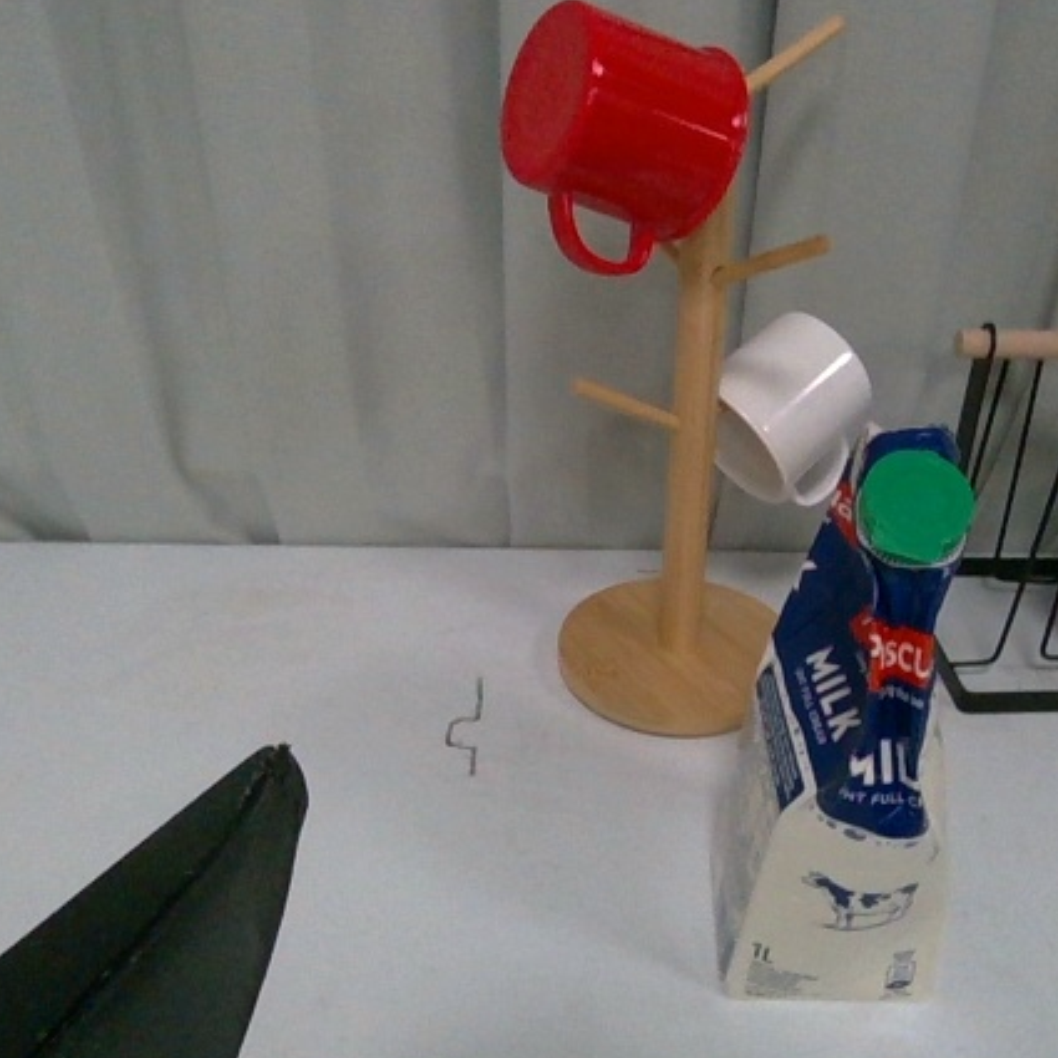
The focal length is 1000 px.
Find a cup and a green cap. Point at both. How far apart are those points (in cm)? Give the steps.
Cup: at (623, 123), depth ≈ 34.7 cm
Green cap: at (914, 501), depth ≈ 26.9 cm
Offset in the image plane ≈ 15.7 cm
Depth offset = 34.7 - 26.9 = 7.8 cm
Total distance = sqrt(offset in the image plane^2 + depth offset^2) = sqrt(15.7^2 + 7.8^2) = 17.5 cm
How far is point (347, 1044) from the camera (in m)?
0.346
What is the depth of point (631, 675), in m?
0.501
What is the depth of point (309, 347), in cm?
52.7
